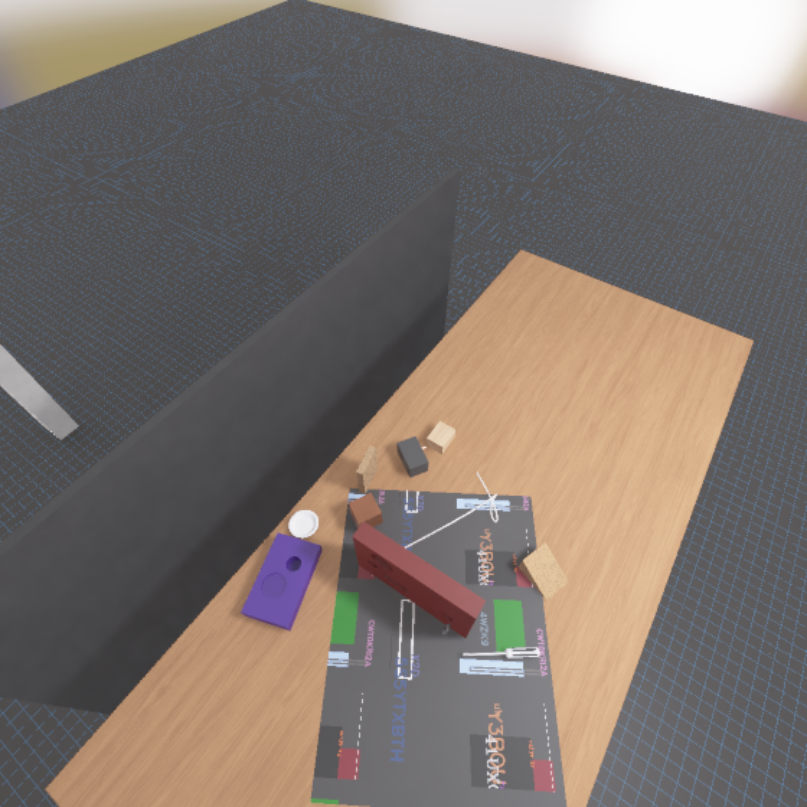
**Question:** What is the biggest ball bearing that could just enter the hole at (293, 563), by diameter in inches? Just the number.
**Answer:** 1.0

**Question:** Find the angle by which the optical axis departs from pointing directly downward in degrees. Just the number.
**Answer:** 36

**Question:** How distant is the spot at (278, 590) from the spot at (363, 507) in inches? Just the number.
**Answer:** 7.8

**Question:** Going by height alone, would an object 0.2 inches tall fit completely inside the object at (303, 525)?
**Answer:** Yep.

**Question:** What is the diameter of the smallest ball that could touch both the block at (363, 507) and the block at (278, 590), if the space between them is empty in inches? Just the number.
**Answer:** 2.9

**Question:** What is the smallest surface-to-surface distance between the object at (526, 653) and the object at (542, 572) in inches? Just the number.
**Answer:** 3.2

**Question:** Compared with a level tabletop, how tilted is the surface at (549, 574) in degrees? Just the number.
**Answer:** 28

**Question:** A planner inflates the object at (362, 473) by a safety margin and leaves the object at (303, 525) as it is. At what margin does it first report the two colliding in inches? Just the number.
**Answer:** 3.7

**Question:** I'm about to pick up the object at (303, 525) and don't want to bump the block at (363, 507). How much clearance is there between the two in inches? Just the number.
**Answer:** 2.4

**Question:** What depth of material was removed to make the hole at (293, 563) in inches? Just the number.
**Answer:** 0.9

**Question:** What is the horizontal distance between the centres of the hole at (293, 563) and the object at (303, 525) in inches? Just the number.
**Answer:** 3.1

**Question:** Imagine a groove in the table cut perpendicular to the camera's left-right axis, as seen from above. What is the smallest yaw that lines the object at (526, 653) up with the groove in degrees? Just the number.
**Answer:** 88

